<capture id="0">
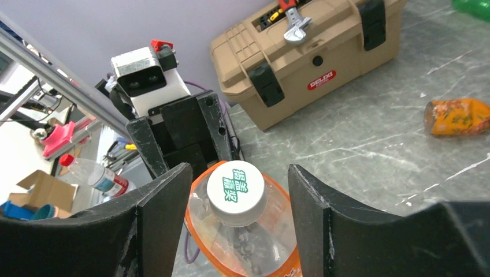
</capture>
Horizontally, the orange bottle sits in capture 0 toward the right.
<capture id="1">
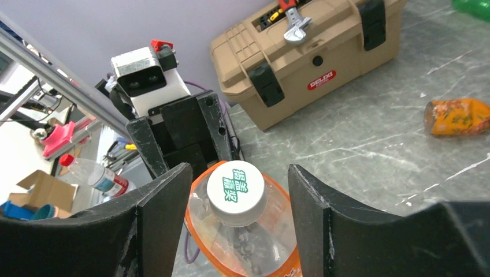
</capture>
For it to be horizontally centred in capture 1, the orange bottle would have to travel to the left.
